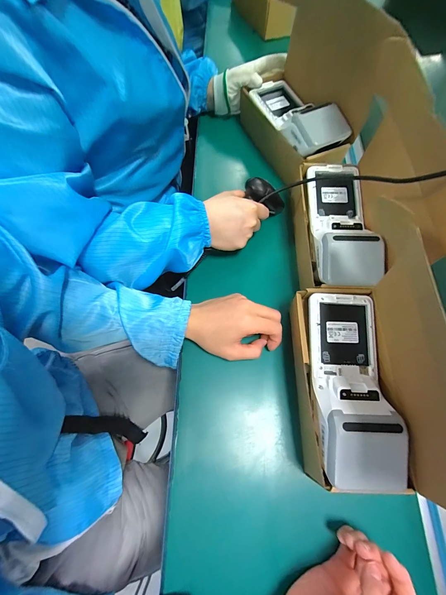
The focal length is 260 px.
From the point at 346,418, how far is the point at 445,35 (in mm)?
1243

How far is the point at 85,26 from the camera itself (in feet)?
0.906

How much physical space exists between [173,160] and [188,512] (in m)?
0.555

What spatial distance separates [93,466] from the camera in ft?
1.132

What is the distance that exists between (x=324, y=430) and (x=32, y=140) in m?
0.427

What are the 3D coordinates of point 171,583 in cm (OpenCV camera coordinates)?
(-5.6, 31.0, 28.6)

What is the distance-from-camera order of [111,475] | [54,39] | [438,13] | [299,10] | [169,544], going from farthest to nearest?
[438,13] → [299,10] → [111,475] → [169,544] → [54,39]

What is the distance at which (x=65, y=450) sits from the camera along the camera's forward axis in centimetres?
33.0

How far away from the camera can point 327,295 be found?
0.329 m

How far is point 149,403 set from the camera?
0.454 m

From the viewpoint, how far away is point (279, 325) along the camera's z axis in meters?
0.346

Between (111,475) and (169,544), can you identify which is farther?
(111,475)

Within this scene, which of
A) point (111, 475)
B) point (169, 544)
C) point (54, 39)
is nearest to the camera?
point (54, 39)

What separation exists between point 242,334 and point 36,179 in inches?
11.07

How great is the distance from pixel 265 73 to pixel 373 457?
24.86 inches

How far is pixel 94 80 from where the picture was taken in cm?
29.4

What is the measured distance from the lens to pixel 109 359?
0.453m

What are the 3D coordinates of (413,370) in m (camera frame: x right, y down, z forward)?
(0.191, 0.074, 0.264)

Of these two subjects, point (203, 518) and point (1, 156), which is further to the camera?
point (203, 518)

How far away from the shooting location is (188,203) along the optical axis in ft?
1.121

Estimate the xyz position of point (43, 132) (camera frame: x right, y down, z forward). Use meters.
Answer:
(-0.187, -0.172, 0.274)

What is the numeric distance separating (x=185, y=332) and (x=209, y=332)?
3.3 cm

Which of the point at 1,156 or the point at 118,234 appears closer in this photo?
the point at 1,156
